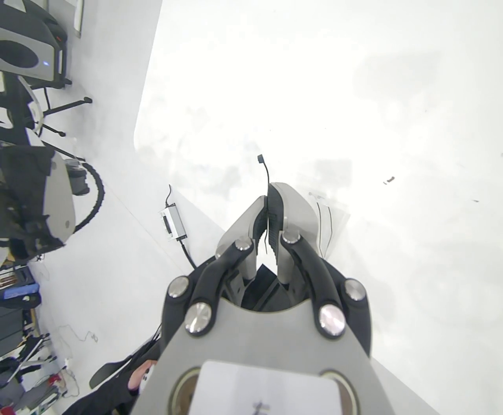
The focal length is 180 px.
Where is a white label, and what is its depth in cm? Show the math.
Position in the image: (228, 388)
Endpoints: (196, 387), (337, 387)
Apparent size = 337 - 196 = 141 px
Actual size ≈ 3.6 cm
Depth = focal length * actual size / apparent size = 180 * 3.6 / 141 = 4.6 cm
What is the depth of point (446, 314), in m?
0.20
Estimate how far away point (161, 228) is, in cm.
147.4
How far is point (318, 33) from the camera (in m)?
0.22
